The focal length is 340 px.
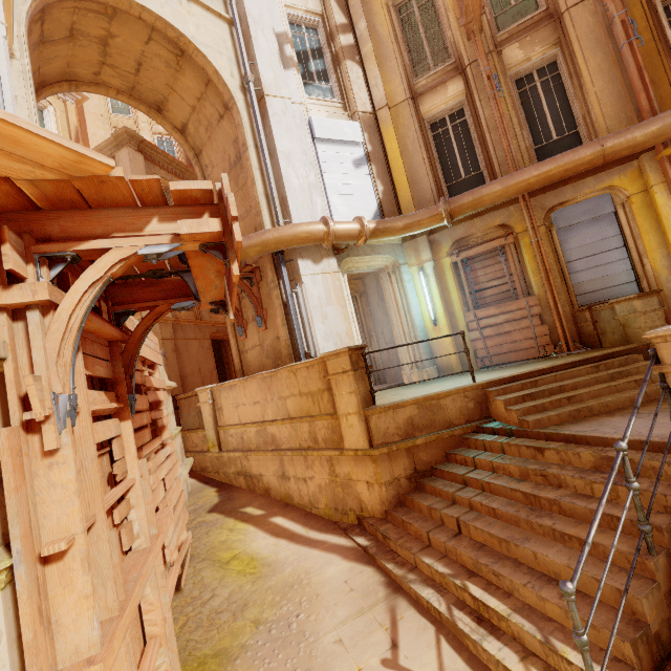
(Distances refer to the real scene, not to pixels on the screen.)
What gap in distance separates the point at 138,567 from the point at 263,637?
2.16 m

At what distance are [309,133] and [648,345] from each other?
29.6 ft

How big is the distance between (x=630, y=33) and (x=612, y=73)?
2.28ft

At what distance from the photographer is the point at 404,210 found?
31.2 feet

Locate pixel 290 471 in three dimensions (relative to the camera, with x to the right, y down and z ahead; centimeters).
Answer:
(-99, 302, 747)

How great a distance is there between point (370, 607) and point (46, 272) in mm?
5037

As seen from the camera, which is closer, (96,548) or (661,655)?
(96,548)

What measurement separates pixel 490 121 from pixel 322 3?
20.9 ft

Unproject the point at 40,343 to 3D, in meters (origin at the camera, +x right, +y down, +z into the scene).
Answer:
(-1.91, 0.05, 2.17)

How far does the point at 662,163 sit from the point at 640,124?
1.07 metres

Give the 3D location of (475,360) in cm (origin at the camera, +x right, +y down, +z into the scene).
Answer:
(369, 65, 885)

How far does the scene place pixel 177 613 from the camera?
4.71 m

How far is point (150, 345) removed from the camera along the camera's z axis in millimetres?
6129

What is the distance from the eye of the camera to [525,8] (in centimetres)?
871

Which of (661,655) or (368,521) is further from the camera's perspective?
(368,521)

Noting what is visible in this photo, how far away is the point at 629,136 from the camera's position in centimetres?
657

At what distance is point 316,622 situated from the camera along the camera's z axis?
4.25 m

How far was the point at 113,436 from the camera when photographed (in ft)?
10.9

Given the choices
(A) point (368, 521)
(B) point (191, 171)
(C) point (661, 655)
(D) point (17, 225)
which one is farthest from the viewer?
(B) point (191, 171)

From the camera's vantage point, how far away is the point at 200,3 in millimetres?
8242

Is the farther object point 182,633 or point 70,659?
point 182,633

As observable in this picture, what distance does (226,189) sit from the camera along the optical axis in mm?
2613

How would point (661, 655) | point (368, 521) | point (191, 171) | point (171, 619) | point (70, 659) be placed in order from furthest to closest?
1. point (191, 171)
2. point (368, 521)
3. point (171, 619)
4. point (661, 655)
5. point (70, 659)
